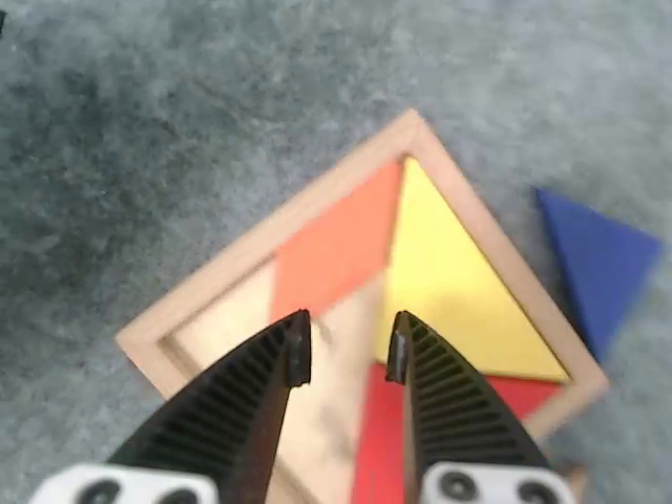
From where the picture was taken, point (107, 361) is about 161 mm away.
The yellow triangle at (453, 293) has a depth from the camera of 159 mm.
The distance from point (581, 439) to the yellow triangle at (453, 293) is 79 mm.
